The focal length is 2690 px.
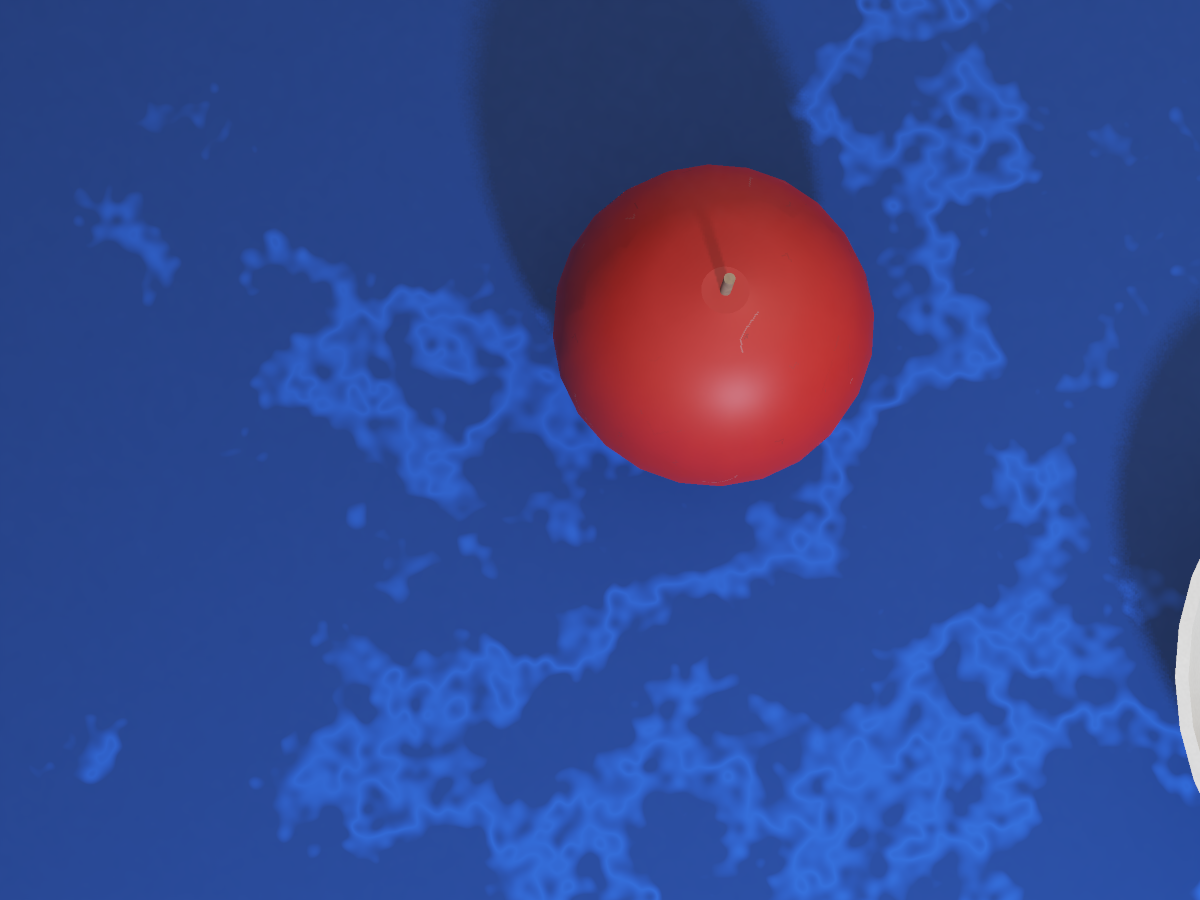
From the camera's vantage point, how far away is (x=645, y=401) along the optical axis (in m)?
0.588

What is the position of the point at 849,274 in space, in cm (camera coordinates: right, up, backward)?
(5.5, 3.9, -59.7)

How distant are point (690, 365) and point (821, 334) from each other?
1.19 inches

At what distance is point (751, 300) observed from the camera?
0.582 meters

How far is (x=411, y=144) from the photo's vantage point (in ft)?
2.149

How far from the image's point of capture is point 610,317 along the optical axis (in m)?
0.588

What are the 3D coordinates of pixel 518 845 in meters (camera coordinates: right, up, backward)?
(-0.019, -0.092, -0.625)

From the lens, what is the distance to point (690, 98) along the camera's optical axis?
0.660 meters

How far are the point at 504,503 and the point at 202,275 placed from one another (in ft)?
0.300

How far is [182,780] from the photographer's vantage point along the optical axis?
0.625 m

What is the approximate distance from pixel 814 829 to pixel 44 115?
252 mm

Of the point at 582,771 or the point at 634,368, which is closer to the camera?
the point at 634,368

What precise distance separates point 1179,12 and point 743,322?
0.540 ft

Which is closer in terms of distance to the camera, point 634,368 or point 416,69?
point 634,368

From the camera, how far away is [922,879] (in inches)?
24.70

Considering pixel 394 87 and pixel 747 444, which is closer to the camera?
pixel 747 444

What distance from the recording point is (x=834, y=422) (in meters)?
0.604

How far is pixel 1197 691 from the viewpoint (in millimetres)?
611

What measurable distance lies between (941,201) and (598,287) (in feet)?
0.360

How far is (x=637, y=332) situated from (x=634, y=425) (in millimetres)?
22

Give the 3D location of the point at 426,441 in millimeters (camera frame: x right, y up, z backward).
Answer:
(-41, 2, -642)
